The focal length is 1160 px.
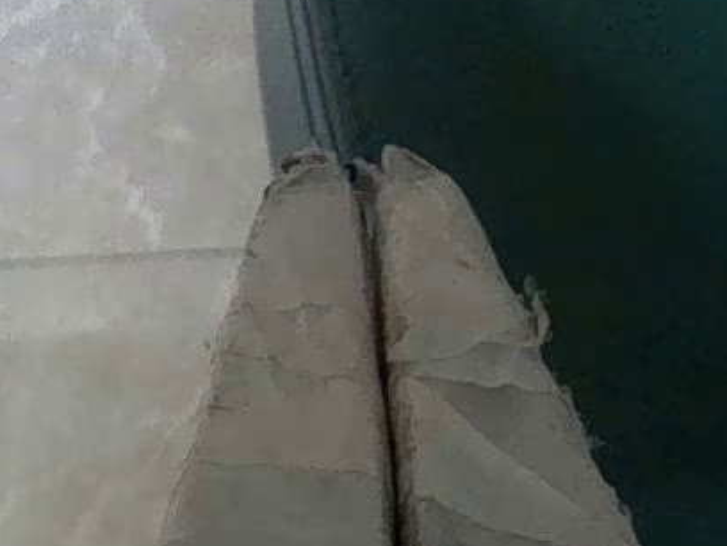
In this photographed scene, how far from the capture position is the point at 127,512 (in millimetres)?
792

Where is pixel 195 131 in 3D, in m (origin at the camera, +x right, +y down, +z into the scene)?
(-0.149, -0.122, 0.998)

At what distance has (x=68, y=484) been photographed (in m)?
0.797

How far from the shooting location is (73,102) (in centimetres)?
99.5

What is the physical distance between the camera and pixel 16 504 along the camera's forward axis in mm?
782

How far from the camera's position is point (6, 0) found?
105.0 centimetres

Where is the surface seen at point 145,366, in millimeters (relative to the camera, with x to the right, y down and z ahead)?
(-166, 70, 861)

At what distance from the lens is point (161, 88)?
1022 mm

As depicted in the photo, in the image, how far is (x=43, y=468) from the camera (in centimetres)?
80.1

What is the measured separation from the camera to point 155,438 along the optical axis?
32.56 inches

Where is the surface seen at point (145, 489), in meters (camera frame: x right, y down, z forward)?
(-0.155, 0.152, 0.803)

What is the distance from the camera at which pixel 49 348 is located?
2.807 ft
